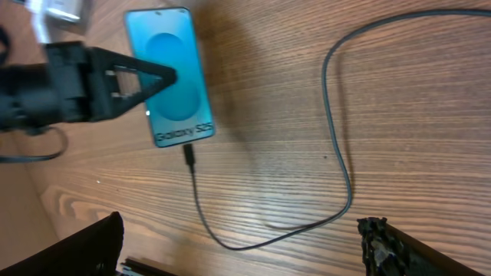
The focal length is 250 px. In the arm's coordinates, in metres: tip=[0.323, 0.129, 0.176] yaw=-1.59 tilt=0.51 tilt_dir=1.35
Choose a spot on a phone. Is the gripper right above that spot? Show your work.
Phone: pixel (159, 27)
Going straight down, the gripper lands at: (333, 119)
Offset right in the picture ≈ -0.172 m
Offset up in the picture ≈ 0.088 m
Picture right, in the arm's axes = (cos(yaw), sin(yaw)) = (cos(-1.59), sin(-1.59)) = (-0.019, -1.000)
Picture up, in the arm's axes = (-sin(yaw), cos(yaw)) = (1.000, -0.019)
Move = offset right · picture right + offset up · picture up = -0.172 · (-0.019, -1.000) + 0.088 · (1.000, -0.019) = (0.091, 0.170) m
New position = tip + move = (0.323, 0.129) + (0.091, 0.170) = (0.414, 0.299) m
Distance to move = √(0.091² + 0.170²) = 0.193 m
Lined up (within 0.02 m)? 0.193 ≥ 0.02, so no
